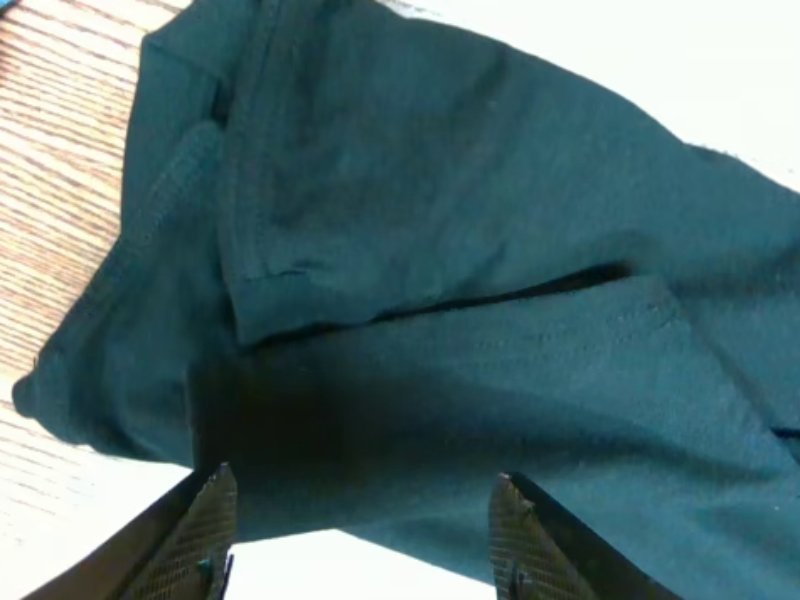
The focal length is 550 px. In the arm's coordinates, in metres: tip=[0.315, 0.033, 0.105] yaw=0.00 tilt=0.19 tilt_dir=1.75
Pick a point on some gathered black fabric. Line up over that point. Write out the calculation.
Gathered black fabric: at (443, 285)
Going straight down, the gripper lands at: (373, 315)
Offset right in the picture: about 0.025 m
Offset up in the picture: about 0.012 m
Picture right, in the arm's axes = (cos(yaw), sin(yaw)) = (cos(0.00), sin(0.00)) = (1.000, 0.000)
Picture up, in the arm's axes = (-sin(yaw), cos(yaw)) = (0.000, 1.000)
Move = offset right * picture right + offset up * picture up = 0.025 * (1.000, 0.000) + 0.012 * (0.000, 1.000) = (0.025, 0.012) m
Goal = tip + move = (0.315, 0.033) + (0.025, 0.012) = (0.340, 0.045) m
Length of the move = sqrt(0.025^2 + 0.012^2) = 0.028 m
Already lined up (within 0.02 m)? 0.028 >= 0.02, so no
